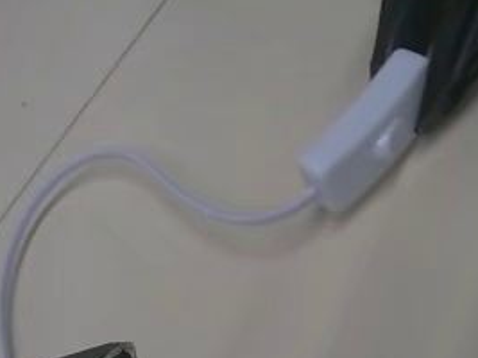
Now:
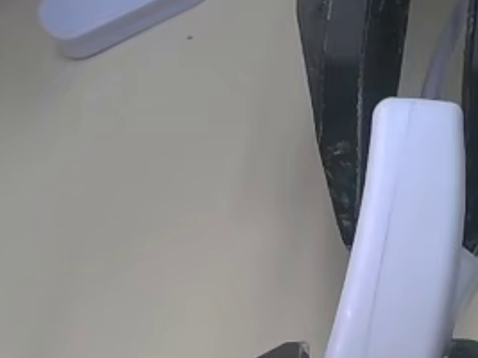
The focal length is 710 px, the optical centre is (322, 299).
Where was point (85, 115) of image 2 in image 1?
out of view
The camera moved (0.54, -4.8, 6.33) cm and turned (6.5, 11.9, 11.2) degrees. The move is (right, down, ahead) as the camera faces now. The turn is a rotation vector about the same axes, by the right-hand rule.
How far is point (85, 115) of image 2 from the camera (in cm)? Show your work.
Same point in image 1: out of view, so can't triangulate
Depth by eye ≈ 27.7 cm
